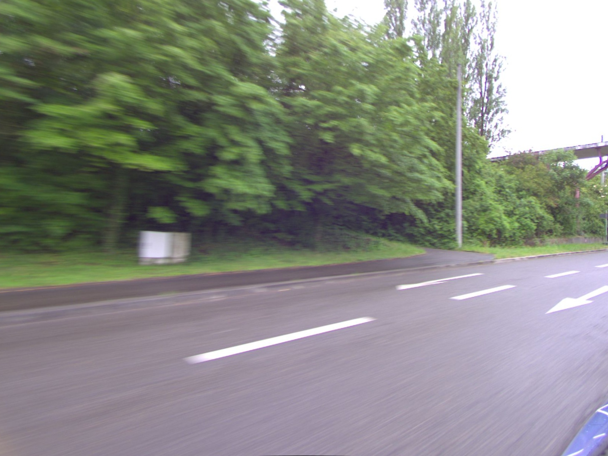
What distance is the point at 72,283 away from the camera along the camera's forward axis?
8472 millimetres

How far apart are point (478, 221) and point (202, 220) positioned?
18.1m

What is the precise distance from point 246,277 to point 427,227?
59.5 feet

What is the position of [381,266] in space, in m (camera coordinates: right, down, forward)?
(2.68, 1.27, 13.06)

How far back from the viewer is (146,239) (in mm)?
12161

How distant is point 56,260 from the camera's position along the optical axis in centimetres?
1049

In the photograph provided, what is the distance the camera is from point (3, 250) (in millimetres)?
10506

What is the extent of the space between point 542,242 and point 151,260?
2526 centimetres

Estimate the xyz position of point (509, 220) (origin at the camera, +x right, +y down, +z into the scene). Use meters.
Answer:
(13.48, -0.46, 24.67)

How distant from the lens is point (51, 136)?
8292 mm

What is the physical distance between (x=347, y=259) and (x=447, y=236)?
38.7 feet

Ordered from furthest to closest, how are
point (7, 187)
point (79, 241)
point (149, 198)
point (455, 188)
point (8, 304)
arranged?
1. point (455, 188)
2. point (149, 198)
3. point (79, 241)
4. point (7, 187)
5. point (8, 304)

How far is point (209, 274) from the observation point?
34.3 ft

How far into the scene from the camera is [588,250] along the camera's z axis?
2469cm

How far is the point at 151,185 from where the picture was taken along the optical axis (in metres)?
13.1

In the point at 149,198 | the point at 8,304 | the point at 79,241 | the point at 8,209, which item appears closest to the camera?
the point at 8,304

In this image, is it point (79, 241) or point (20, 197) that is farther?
point (79, 241)

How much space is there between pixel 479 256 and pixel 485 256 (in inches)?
10.4

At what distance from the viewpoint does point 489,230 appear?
23937 mm

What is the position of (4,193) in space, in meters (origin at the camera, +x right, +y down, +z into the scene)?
(-7.23, -0.80, 9.15)

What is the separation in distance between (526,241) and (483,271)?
1524 cm

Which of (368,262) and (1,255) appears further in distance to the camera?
(368,262)

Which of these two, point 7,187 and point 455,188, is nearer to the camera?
point 7,187
